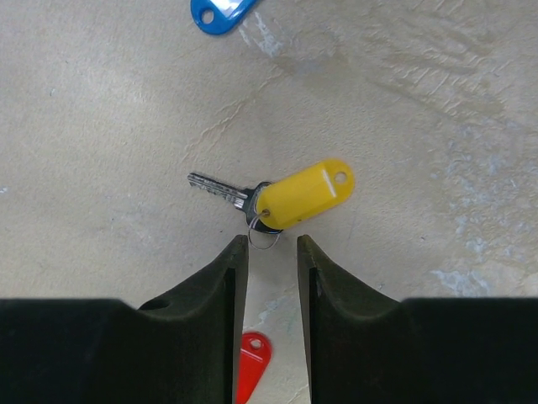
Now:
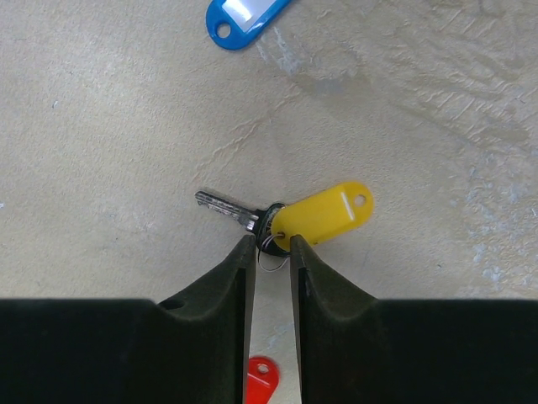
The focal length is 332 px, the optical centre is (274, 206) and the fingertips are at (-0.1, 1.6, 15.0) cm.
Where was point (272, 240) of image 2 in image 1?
[259, 219]
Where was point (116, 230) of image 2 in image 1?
[112, 211]
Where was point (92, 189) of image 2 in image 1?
[88, 172]
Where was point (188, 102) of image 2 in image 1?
[176, 86]
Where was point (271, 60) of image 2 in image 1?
[253, 43]
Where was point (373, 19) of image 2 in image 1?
[348, 1]
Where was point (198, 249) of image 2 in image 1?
[190, 227]
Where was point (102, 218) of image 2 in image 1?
[98, 199]
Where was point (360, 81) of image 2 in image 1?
[338, 60]
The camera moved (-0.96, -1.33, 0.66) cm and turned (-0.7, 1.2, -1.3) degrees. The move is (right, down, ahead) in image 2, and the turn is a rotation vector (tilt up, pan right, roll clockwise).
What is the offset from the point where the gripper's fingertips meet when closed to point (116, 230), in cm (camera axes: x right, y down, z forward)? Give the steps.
In image 1: (112, 211)
Lens distortion: small
Without the rotation = (112, 211) rotated by (0.7, -1.2, 1.3) degrees = (103, 203)
Disparity in y = 203 - 230 = -27 px
Pixels from centre = 203 - 206 = -3 px
Depth = (focal length * move down - pixels from centre * move ahead) / disparity = (332 * (-1.33) - (-3) * 0.66) / (-27) = (-441.56 - (-1.98)) / (-27) = -439.58 / (-27) = 16.3 cm
Right of the camera = (x - centre x) * depth / focal length = (116 - 274) * 16.3 / 332 = -7.8 cm
Down from the camera = (y - centre y) * depth / focal length = (230 - 206) * 16.3 / 332 = 1.2 cm
From the fingertips = (right, down, depth) - fingertips = (-7.8, 1.2, 16.3) - (-0.1, 1.6, 15.0) = (-7.7, -0.4, 1.3) cm
Between the fingers? no
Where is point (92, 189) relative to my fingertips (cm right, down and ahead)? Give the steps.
In image 1: (88, 172)
Lens distortion: small
Without the rotation = (88, 172) rotated by (0.7, -1.2, 1.3) degrees = (79, 163)
Disparity in y = 163 - 189 = -26 px
Pixels from centre = 163 - 206 = -43 px
Depth = (focal length * move down - pixels from centre * move ahead) / disparity = (332 * (-1.33) - (-43) * 0.66) / (-26) = (-441.56 - (-28.38)) / (-26) = -413.18 / (-26) = 15.9 cm
Right of the camera ~ -8.9 cm
Down from the camera ~ -0.8 cm
From the fingertips = (right, down, depth) - fingertips = (-8.9, -0.8, 15.9) - (-0.1, 1.6, 15.0) = (-8.8, -2.4, 0.9) cm
Between the fingers? no
